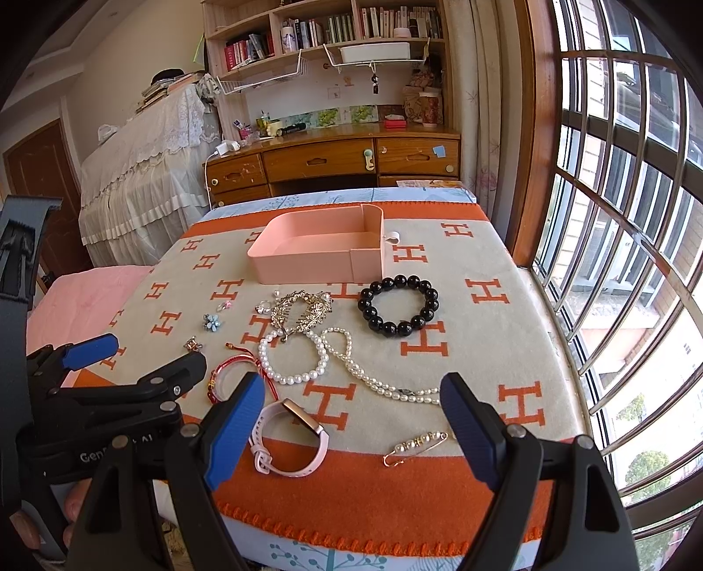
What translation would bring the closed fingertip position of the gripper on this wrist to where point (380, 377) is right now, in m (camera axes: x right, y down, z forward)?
(0.024, 0.030, 0.103)

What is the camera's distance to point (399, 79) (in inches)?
41.72

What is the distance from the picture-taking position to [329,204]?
0.52 m

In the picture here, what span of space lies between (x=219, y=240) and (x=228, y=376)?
34.2cm

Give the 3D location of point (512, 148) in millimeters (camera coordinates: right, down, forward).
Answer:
(551, -531, 691)

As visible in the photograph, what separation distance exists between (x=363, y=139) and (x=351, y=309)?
89.0cm

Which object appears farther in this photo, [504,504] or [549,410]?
[549,410]

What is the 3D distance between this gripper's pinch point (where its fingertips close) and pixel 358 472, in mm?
100

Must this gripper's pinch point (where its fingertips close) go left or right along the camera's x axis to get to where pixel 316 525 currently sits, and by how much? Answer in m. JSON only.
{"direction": "left", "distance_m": 0.027}

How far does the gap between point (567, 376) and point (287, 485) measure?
71.5 cm

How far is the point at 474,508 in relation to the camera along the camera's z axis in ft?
0.45

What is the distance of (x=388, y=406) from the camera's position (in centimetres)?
21.2

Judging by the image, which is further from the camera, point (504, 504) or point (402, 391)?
point (402, 391)

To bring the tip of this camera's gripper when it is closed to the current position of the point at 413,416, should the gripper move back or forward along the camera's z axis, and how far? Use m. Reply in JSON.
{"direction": "forward", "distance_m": 0.073}

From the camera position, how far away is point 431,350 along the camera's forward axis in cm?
24.7

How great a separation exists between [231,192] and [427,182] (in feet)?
2.98

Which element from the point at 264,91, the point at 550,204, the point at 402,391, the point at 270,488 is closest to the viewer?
the point at 270,488

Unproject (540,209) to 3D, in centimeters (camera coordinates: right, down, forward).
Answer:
(62.6, -31.2, 69.6)

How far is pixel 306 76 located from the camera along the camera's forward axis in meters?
1.11

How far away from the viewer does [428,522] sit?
136 millimetres

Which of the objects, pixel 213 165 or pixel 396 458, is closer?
pixel 396 458

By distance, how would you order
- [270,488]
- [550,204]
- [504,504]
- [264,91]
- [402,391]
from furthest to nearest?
1. [264,91]
2. [550,204]
3. [402,391]
4. [270,488]
5. [504,504]

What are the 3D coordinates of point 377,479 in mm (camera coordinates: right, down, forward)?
(18, 130, 167)

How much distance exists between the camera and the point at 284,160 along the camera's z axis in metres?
1.02

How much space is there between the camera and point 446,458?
171 mm

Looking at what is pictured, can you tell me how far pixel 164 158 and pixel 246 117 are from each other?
0.57m

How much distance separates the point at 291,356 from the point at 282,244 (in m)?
0.23
